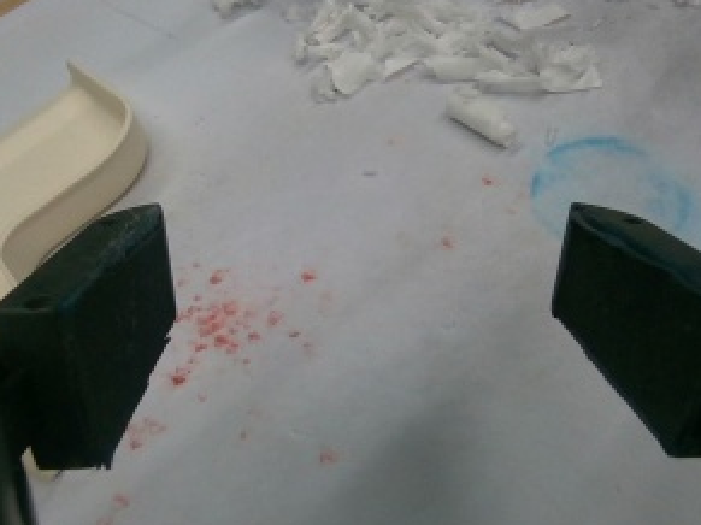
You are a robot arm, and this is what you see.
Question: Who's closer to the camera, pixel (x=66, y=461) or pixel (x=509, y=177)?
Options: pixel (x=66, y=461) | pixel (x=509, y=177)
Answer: pixel (x=66, y=461)

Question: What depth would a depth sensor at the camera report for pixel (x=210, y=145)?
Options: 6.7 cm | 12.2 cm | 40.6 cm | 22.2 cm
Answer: 22.2 cm

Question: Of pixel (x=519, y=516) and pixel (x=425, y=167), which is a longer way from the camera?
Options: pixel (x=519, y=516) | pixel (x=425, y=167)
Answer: pixel (x=425, y=167)

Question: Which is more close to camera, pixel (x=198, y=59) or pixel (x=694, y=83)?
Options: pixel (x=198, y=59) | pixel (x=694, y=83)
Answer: pixel (x=694, y=83)

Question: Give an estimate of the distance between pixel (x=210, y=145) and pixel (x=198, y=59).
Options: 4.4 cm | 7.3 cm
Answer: 7.3 cm

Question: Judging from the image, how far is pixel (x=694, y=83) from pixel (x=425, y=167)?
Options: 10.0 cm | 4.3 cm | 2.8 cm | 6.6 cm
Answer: 10.0 cm

